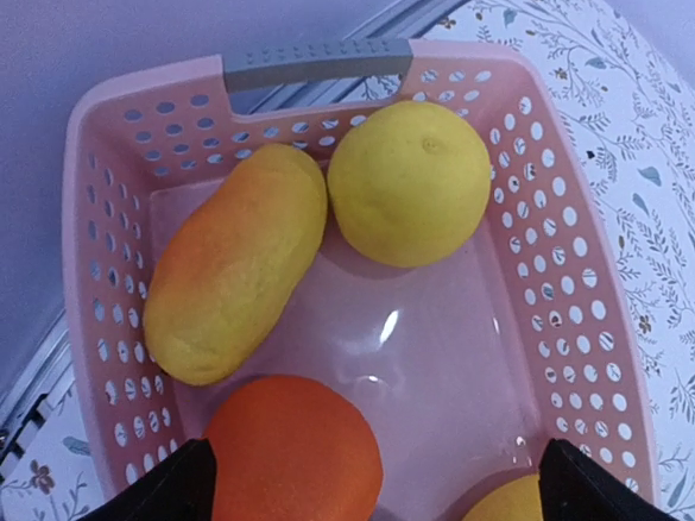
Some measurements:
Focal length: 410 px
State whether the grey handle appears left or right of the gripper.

left

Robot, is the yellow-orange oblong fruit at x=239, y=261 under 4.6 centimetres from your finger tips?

no

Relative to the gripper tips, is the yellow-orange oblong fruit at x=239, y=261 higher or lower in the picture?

higher

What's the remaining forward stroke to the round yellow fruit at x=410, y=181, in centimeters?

9.2 centimetres

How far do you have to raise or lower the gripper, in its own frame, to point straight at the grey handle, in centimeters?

up by 9.4 centimetres

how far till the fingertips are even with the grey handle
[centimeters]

10.5 centimetres

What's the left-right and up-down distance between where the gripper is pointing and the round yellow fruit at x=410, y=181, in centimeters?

right by 1.3 centimetres / up by 4.8 centimetres

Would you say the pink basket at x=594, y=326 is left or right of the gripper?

right

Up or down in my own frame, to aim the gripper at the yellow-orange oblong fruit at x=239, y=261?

up

